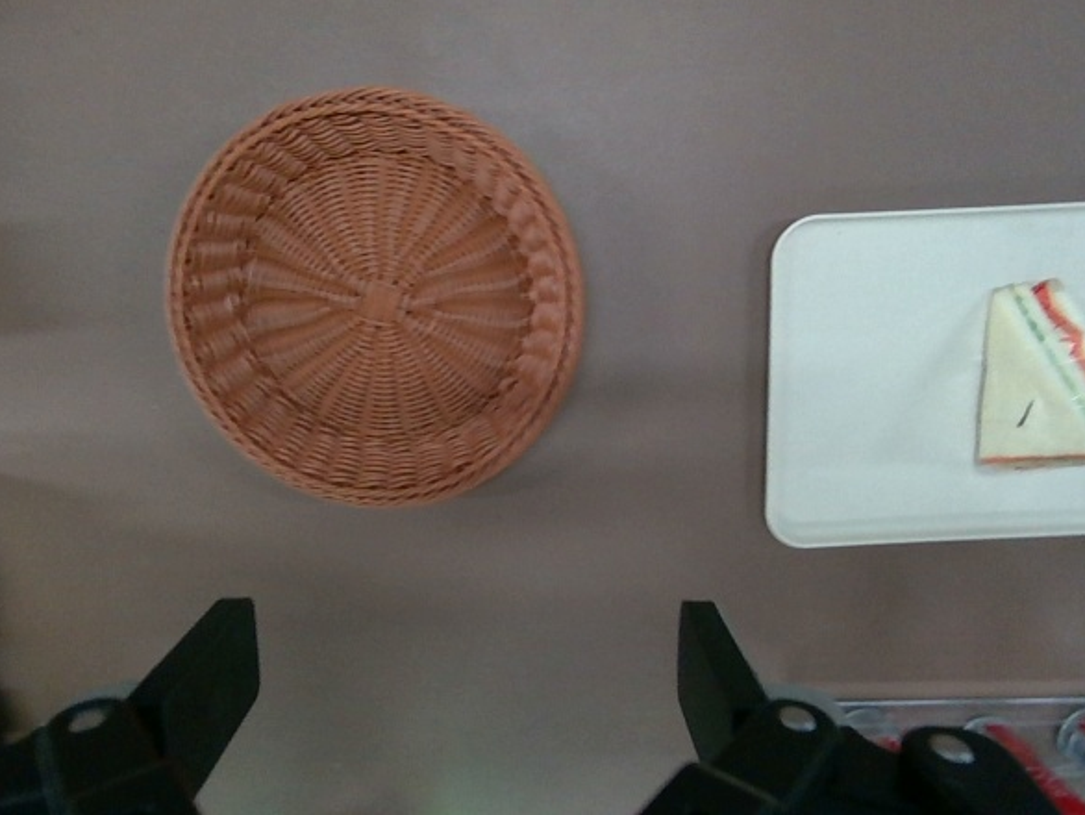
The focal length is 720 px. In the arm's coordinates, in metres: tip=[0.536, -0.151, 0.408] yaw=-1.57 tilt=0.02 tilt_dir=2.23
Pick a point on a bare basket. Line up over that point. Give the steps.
Bare basket: pixel (376, 293)
Where the gripper would land: (517, 358)
Gap right in the picture: about -0.104 m
Gap up in the picture: about 0.049 m
Picture right, in the arm's axes = (cos(yaw), sin(yaw)) = (cos(-1.57), sin(-1.57)) = (0.001, -1.000)
Picture up, in the arm's axes = (-sin(yaw), cos(yaw)) = (1.000, 0.001)
Move = gap right * picture right + gap up * picture up = -0.104 * (0.001, -1.000) + 0.049 * (1.000, 0.001) = (0.049, 0.104) m
Target = tip + move = (0.536, -0.151) + (0.049, 0.104) = (0.585, -0.047) m
Length of the move = sqrt(0.049^2 + 0.104^2) = 0.115 m
Lined up before the move (within 0.02 m)? 0.115 >= 0.02, so no
